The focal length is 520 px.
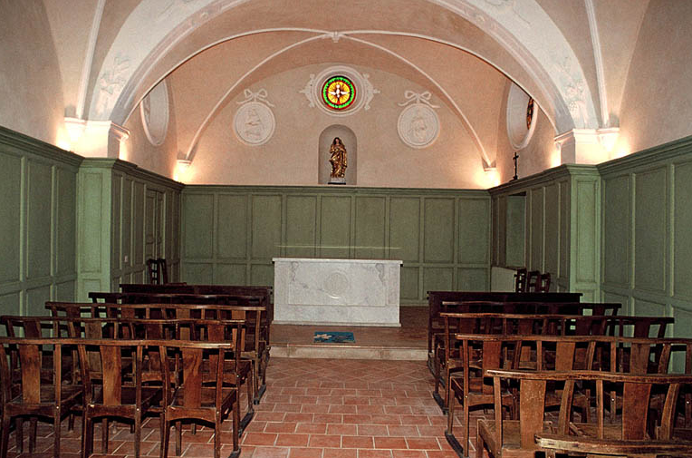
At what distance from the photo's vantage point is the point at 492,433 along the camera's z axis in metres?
3.24

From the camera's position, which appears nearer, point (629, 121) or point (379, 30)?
point (629, 121)

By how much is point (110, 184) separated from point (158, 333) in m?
3.85

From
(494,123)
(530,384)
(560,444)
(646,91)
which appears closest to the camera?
(560,444)

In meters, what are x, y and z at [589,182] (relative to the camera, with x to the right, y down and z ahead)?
(3.61, -0.69, 7.69)

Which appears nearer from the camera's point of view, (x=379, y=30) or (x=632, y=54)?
(x=632, y=54)

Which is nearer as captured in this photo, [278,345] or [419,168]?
[278,345]

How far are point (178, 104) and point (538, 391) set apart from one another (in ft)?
35.0

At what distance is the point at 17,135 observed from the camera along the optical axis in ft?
18.6

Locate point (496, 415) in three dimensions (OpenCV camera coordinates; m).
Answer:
(0.86, 1.06, 2.95)

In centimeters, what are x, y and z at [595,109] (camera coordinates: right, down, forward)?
(376, -180, 780)

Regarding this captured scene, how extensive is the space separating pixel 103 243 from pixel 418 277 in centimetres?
711

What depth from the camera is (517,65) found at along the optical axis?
8.24 m

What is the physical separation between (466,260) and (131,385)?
9.06 meters

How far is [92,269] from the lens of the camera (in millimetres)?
7589

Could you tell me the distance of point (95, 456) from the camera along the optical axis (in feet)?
13.2

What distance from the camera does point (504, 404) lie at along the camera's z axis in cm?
394

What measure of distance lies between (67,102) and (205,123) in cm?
467

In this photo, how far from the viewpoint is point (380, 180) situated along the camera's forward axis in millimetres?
12571

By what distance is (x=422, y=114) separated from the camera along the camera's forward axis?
1259cm

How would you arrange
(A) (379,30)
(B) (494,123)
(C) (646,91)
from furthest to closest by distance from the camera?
(B) (494,123) → (A) (379,30) → (C) (646,91)

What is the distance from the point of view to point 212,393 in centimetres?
393

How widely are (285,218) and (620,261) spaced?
7373mm
